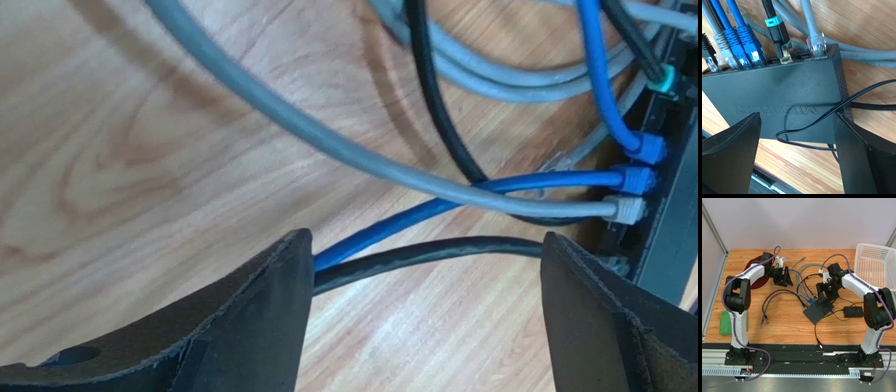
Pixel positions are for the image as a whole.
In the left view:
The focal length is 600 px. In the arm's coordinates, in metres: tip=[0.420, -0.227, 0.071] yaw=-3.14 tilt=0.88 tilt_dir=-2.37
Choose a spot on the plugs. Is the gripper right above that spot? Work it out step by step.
Plugs: at (635, 180)
Where the gripper would land: (309, 192)
Gap right in the image: about 0.148 m
Gap up in the image: about -0.019 m (measured parallel to the ground, though from here the point appears above the landing spot)
Image right, in the arm's axes = (cos(yaw), sin(yaw)) = (cos(-3.14), sin(-3.14)) = (-1.000, -0.002)
Image up, in the arm's axes = (-sin(yaw), cos(yaw)) = (0.002, -1.000)
Move = gap right * image right + gap up * image up = 0.148 * (-1.000, -0.002) + (-0.019) * (0.002, -1.000) = (-0.148, 0.019) m
New position = tip + move = (0.420, -0.227) + (-0.148, 0.019) = (0.272, -0.208) m
Distance to move = sqrt((-0.148)^2 + 0.019^2) = 0.149 m
Lined up (within 0.02 m)? 0.149 >= 0.02, so no
